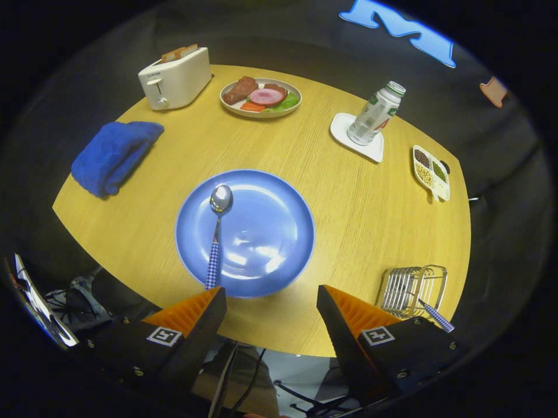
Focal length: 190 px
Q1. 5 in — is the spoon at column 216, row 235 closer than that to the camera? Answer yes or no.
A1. No

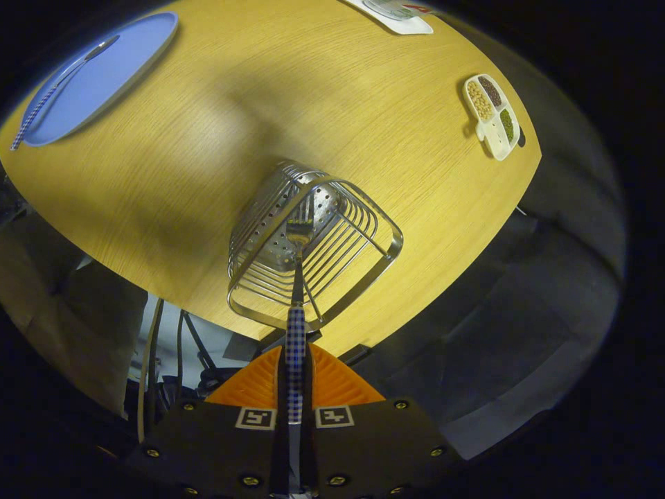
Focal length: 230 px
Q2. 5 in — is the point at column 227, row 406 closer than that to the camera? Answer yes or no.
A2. Yes

